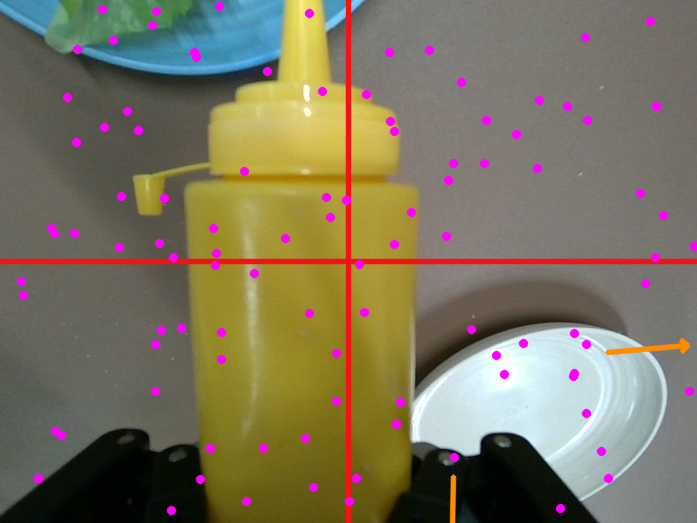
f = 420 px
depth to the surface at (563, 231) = 248 millimetres.
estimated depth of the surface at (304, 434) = 80 millimetres.
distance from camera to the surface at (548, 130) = 219 millimetres.
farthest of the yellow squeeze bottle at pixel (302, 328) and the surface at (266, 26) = The surface at (266, 26).
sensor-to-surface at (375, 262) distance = 80 millimetres.
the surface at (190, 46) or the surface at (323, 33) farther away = The surface at (190, 46).
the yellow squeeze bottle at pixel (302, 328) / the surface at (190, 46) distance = 149 millimetres.
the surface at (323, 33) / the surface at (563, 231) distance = 209 millimetres.
